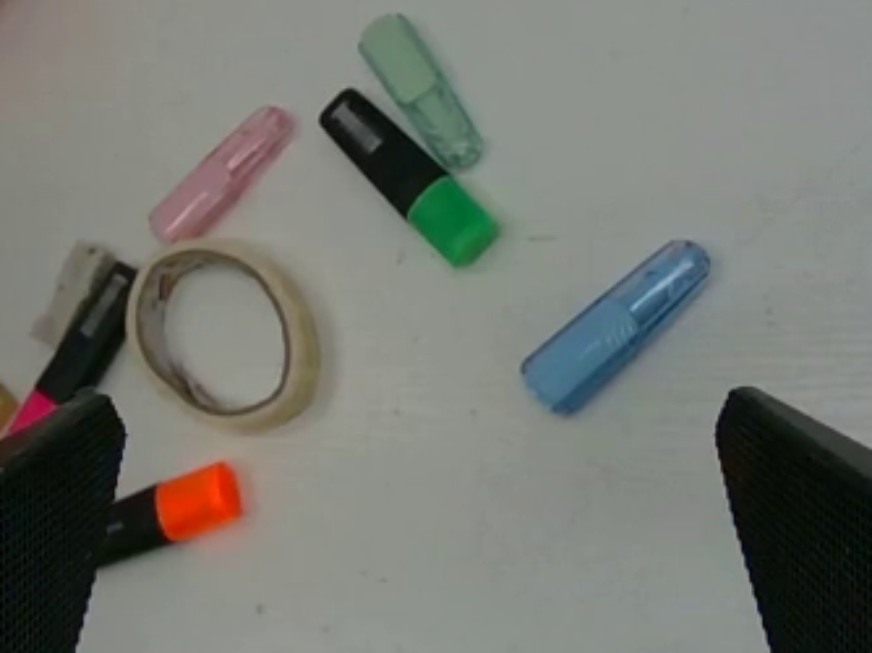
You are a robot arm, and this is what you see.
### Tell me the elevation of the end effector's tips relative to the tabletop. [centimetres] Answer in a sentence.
The tips are 25.8 cm up.

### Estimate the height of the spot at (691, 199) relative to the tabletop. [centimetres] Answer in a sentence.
Its height is 0.0 cm.

